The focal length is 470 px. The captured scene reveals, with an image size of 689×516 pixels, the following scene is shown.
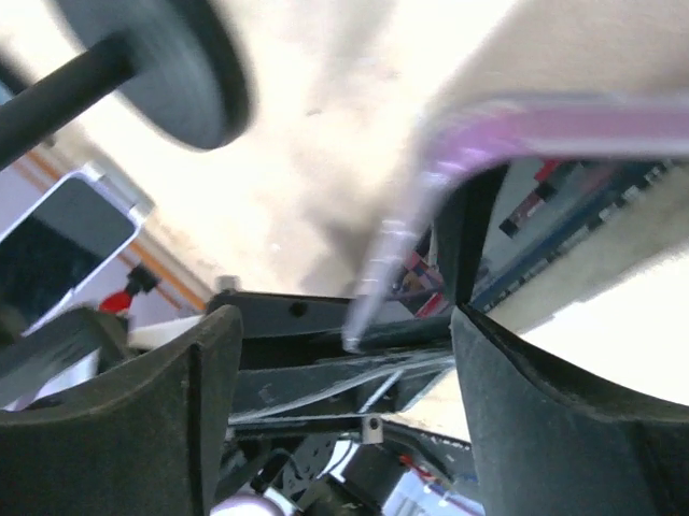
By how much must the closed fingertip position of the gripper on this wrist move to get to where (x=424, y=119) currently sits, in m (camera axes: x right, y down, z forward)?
(0.025, -0.062, 0.002)

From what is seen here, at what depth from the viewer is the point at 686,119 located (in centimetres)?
9.6

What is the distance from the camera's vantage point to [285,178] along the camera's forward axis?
0.241 metres

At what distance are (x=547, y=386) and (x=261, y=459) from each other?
280 millimetres

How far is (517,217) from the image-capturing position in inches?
6.19

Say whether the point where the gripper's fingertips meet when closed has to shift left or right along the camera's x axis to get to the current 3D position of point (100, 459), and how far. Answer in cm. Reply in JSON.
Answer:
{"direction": "left", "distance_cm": 3.6}

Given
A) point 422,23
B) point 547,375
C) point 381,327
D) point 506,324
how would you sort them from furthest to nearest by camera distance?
point 506,324, point 381,327, point 422,23, point 547,375

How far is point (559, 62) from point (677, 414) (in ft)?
0.277

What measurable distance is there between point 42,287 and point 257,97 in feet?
1.094

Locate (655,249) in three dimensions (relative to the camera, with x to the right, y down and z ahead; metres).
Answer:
(0.090, -0.002, 0.132)

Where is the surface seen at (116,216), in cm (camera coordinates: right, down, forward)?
(-20.5, -3.7, 42.4)

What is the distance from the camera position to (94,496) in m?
0.065

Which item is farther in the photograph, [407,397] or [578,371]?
[407,397]

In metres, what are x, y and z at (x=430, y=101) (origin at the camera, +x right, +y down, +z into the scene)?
(0.026, -0.048, 0.145)

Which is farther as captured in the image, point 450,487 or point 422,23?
point 450,487

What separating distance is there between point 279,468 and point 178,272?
1.033ft

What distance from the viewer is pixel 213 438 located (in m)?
0.119

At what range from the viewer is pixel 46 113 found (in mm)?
187

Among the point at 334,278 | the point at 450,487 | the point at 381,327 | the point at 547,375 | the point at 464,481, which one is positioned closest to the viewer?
the point at 547,375

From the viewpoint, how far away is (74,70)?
0.630 ft

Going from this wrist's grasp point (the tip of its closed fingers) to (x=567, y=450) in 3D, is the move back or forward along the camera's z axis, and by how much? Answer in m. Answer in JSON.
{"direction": "back", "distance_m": 0.079}

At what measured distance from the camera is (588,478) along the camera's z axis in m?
0.064

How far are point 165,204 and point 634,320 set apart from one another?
372 mm

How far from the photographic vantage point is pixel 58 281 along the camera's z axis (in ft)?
1.389

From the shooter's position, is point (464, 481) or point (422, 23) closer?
point (422, 23)

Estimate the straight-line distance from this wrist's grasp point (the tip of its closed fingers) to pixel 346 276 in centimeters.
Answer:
13.7

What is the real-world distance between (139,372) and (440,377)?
15.2 centimetres
